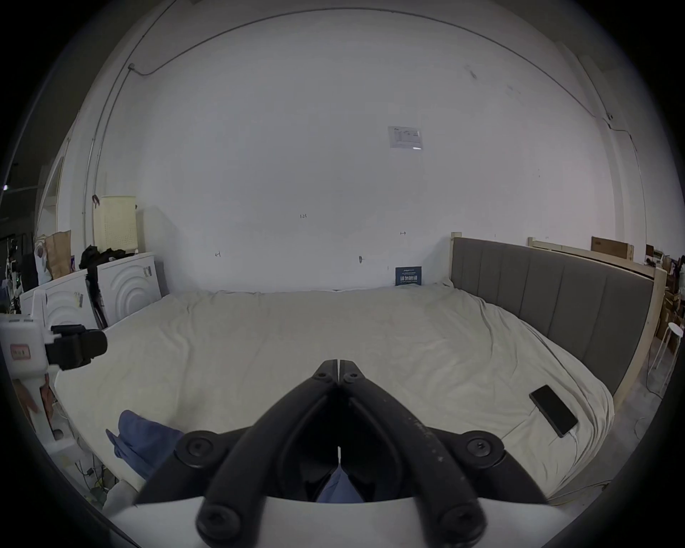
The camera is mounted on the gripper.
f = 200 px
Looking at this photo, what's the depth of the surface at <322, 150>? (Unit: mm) 1088 mm
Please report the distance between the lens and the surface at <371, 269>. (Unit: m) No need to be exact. 1.24 m
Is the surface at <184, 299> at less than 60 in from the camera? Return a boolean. True
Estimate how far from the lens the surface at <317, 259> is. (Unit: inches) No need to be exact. 48 in
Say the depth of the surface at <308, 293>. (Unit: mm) 1165 mm
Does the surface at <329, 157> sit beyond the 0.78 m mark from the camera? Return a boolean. True
